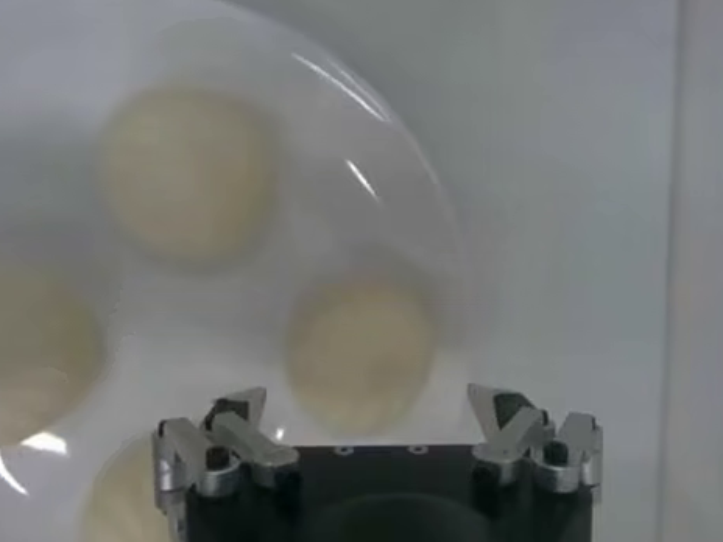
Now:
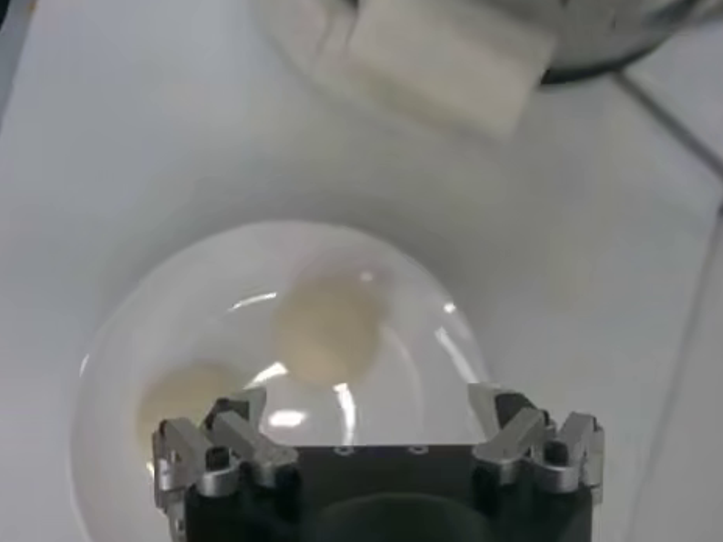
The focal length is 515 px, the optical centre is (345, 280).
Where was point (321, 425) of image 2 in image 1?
[224, 313]
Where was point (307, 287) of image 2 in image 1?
[145, 102]
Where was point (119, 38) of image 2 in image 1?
out of view
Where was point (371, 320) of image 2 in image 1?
[259, 139]
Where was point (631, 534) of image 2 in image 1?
[670, 372]
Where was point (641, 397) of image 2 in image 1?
[642, 195]
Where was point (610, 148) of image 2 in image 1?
out of view
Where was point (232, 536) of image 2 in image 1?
on the gripper
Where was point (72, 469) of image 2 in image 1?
out of view
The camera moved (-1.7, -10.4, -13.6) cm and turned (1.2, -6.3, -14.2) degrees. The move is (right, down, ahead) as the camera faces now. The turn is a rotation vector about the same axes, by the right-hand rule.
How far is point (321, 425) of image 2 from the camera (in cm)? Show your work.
Same point in image 1: (224, 313)
Lens distortion: small
Without the rotation = (224, 313) rotated by (-1.2, 6.3, 14.2) degrees = (276, 300)
Parallax in y = 300 − 425 = -125 px
Pixels from centre = 300 − 280 = 20 px
Depth = (focal length × move down − pixels from centre × move ahead) / parallax = (515 × (-10.4) − 20 × (-13.6)) / (-125) = (-5356 − (-272)) / (-125) = -5084 / (-125) = 40.7 cm
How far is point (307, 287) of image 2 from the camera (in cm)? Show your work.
Same point in image 1: (145, 102)
Lens distortion: small
Without the rotation = (145, 102) rotated by (-1.2, 6.3, 14.2) degrees = (254, 84)
Parallax in y = 84 − 287 = -203 px
Pixels from centre = 84 − 280 = -196 px
Depth = (focal length × move down − pixels from centre × move ahead) / parallax = (515 × (-10.4) − (-196) × (-13.6)) / (-203) = (-5356 − 2665.6) / (-203) = -8021.6 / (-203) = 39.5 cm
